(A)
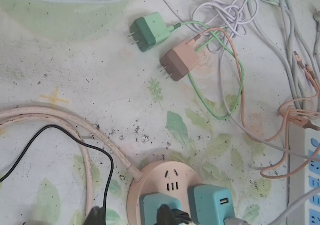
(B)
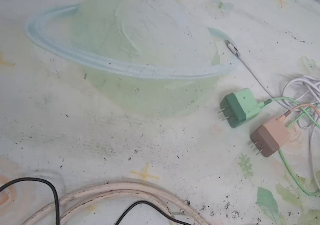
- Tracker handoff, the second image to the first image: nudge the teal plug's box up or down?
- up
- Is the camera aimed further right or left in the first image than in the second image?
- right
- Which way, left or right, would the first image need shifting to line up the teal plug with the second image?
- right
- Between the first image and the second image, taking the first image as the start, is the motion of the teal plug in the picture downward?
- yes
